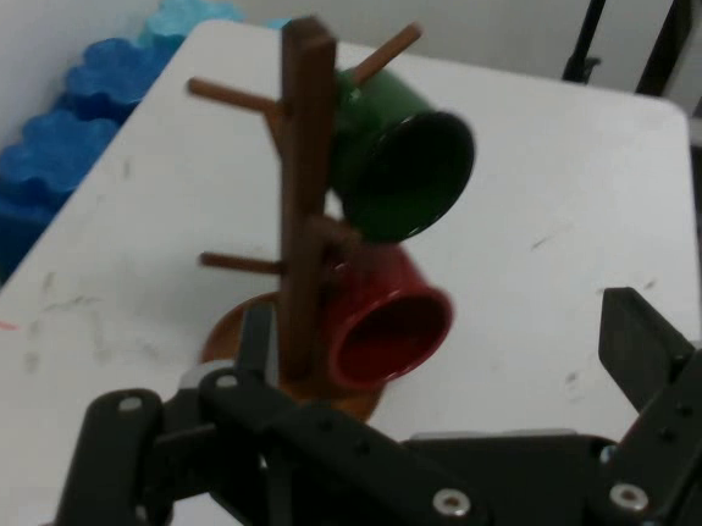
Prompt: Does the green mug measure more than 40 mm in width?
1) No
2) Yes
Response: 2

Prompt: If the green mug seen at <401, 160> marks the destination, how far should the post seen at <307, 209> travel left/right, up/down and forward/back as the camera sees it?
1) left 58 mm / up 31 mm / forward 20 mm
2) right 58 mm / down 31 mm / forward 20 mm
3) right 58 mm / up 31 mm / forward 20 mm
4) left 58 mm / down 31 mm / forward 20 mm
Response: 3

